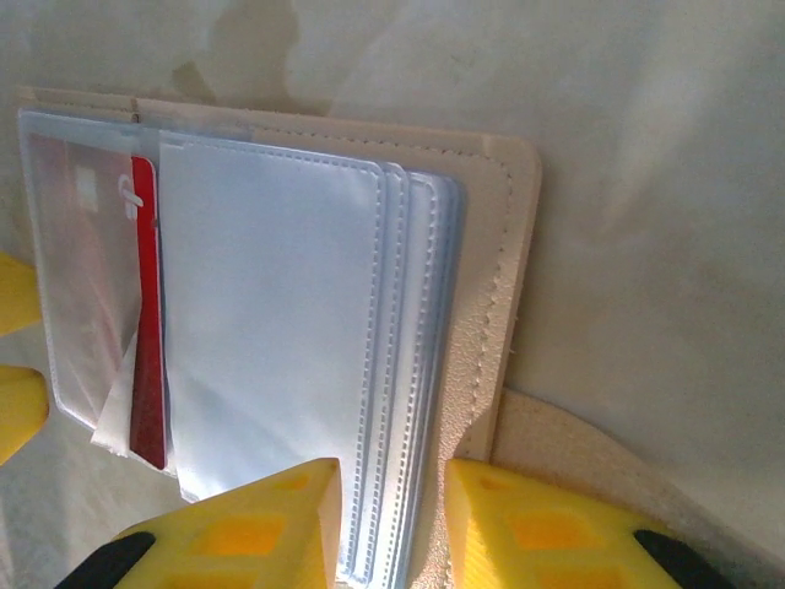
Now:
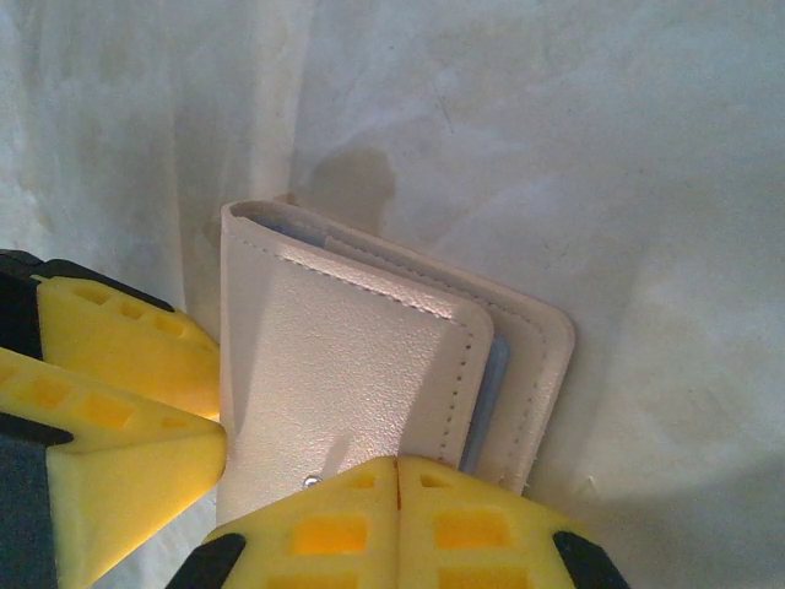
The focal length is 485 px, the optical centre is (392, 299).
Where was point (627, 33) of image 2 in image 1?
out of view
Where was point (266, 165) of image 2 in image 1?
[161, 34]
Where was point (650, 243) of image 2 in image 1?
[556, 29]
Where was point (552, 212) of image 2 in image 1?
[458, 18]
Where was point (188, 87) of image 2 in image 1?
out of view
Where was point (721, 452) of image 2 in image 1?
[636, 240]
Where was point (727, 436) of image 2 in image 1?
[641, 221]
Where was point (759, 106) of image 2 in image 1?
out of view
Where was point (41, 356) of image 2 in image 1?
out of view
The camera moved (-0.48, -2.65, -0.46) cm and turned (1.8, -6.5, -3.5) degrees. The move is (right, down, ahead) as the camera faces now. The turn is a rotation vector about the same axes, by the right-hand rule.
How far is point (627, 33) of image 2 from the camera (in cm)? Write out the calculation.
Match in image 1: out of view, so can't triangulate
Depth by eye ~ 6.7 cm
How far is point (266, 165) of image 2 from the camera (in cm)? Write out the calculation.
Match in image 1: (161, 34)
Lens distortion: small
Corrected for the turn = (161, 34) rotated by (-1.8, 6.5, 3.5) degrees = (243, 53)
Parallax in y = 53 - 165 = -112 px
Pixels from centre = 53 - 299 = -246 px
Depth = (focal length * move down - pixels from centre * move ahead) / parallax = (485 * (-2.65) - (-246) * (-0.46)) / (-112) = (-1285.25 - 113.16) / (-112) = -1398.41 / (-112) = 12.5 cm
